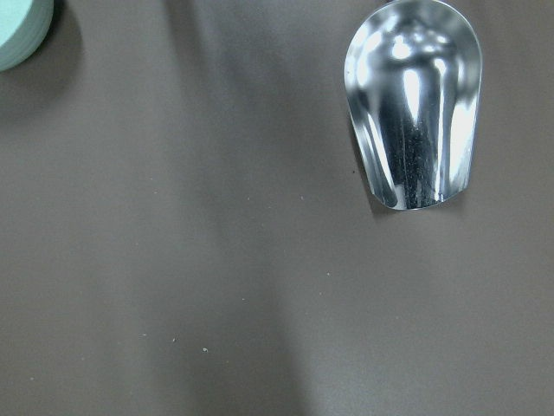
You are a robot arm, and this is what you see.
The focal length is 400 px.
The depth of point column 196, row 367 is 32 cm.
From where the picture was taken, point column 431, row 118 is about 29 cm away.
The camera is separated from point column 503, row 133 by 31 cm.
